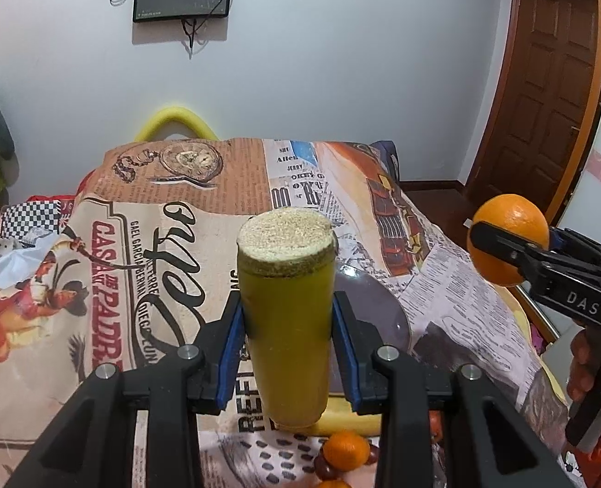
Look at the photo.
### Need depth of the table at (464,271) from the camera.
roughly 16.3 inches

### Give me the range from the camera to the surface at (436,405).
roughly 2.5 inches

### the depth at the surface at (169,95)?
roughly 40.2 inches

### What's the depth of the surface at (59,171) in this frame?
roughly 38.6 inches

### From this vantage point, how far off is the surface at (463,116)?
roughly 65.7 inches

### What depth would a depth sensor at the camera report for the surface at (61,325)?
roughly 8.3 inches

### Distance of the surface at (359,345) from the lens?
roughly 3.3 inches

### What's the camera's distance to the surface at (127,366)?
roughly 8.8 inches

